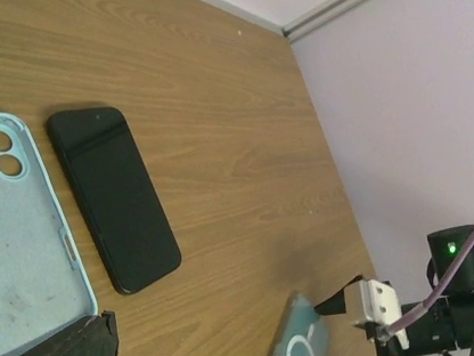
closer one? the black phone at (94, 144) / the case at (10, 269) The case is the nearer one.
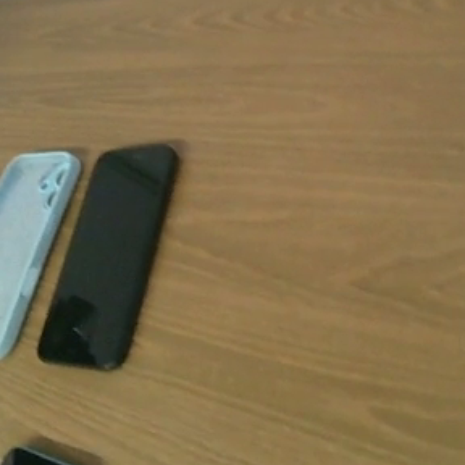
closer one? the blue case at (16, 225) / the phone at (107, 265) The phone is the nearer one.
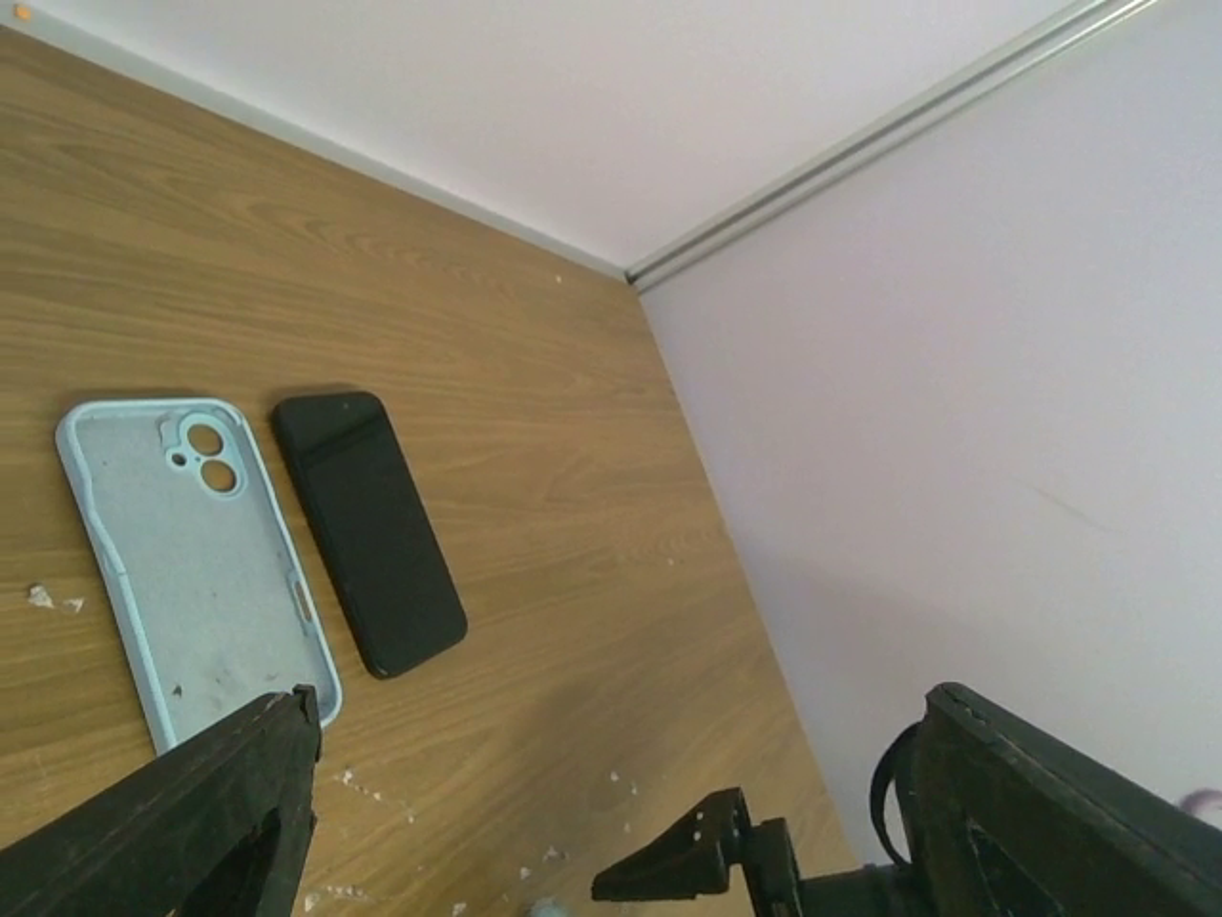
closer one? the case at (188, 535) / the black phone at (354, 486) The case is the nearer one.
